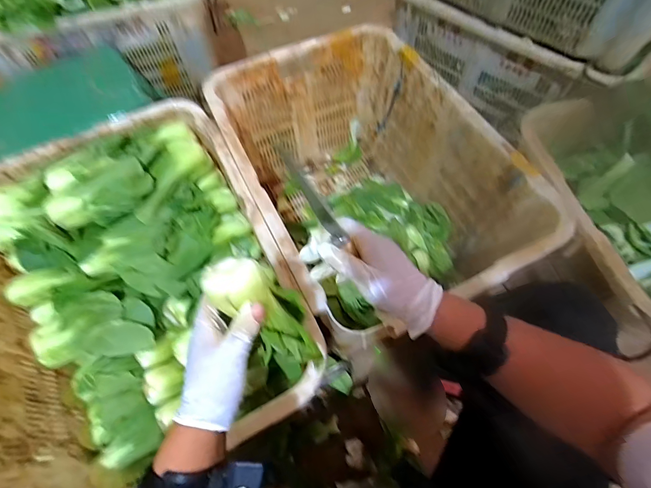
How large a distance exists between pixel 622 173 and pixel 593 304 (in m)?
0.372

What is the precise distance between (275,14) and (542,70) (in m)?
1.190

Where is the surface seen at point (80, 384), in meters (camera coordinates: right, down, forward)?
(-0.438, 0.251, 0.598)

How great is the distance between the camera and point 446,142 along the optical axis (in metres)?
0.753

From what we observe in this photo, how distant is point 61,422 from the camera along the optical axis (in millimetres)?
608

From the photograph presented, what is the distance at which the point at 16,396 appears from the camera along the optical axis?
52.6 cm

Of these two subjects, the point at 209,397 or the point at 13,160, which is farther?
the point at 13,160

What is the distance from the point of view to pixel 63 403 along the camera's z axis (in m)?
0.616

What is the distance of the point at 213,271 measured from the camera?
0.297 metres

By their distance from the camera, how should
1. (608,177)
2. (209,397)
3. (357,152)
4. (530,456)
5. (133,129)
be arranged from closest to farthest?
(209,397) → (530,456) → (608,177) → (133,129) → (357,152)

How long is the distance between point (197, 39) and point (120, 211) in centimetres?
66.7

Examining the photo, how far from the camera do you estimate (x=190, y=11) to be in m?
0.938

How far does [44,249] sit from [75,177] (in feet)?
0.475

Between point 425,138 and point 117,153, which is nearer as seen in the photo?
point 117,153

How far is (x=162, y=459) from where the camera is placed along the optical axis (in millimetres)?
271

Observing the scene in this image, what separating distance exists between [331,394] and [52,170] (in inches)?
28.72

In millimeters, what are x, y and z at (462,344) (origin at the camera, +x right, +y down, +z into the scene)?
(127, 93, 309)

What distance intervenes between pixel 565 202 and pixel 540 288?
232 mm

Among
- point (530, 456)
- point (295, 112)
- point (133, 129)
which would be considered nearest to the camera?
point (530, 456)

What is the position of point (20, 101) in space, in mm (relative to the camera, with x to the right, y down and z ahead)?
(-749, -350, 822)

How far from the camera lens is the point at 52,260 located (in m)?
0.628

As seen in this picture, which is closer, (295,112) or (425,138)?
(425,138)

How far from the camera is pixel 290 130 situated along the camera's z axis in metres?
0.941
